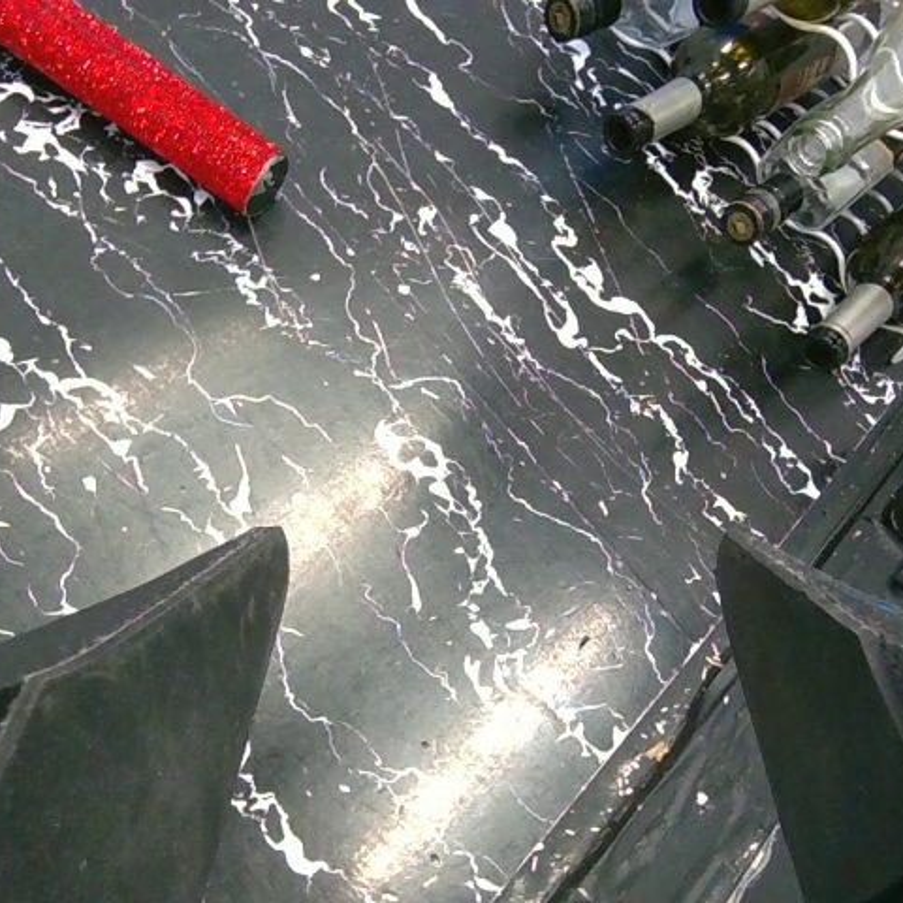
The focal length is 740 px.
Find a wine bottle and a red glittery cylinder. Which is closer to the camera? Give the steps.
Wine bottle: at (883, 296), depth ≈ 47.0 cm
Red glittery cylinder: at (55, 36), depth ≈ 36.1 cm
Comparison: 36.1 < 47.0
Closer: red glittery cylinder
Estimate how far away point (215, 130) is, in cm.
36.9
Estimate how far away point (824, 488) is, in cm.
47.2
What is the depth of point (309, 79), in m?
0.446
